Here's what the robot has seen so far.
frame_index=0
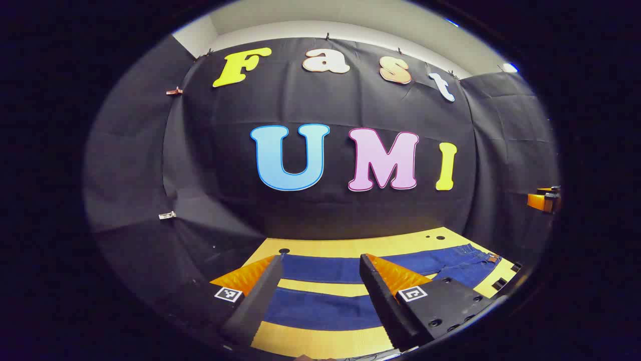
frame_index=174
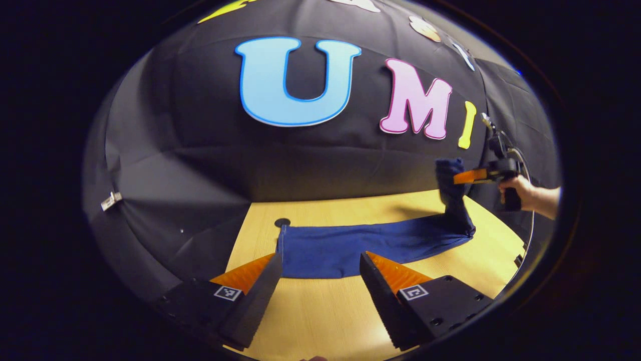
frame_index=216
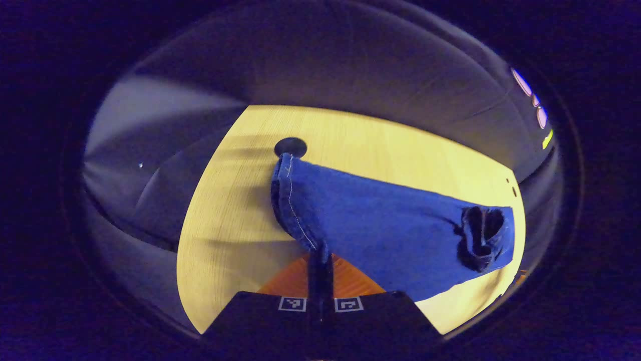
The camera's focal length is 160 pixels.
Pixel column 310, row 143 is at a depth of 0.274 m.
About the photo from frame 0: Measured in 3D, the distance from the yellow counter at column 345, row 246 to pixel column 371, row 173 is 0.432 m.
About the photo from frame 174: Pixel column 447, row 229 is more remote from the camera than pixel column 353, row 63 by 0.144 m.
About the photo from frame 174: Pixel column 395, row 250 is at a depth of 0.385 m.
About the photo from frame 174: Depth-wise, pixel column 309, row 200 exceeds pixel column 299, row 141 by 0.195 m.
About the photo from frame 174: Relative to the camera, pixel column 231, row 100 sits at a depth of 0.320 m.
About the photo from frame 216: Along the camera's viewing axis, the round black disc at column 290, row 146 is 0.269 m out.
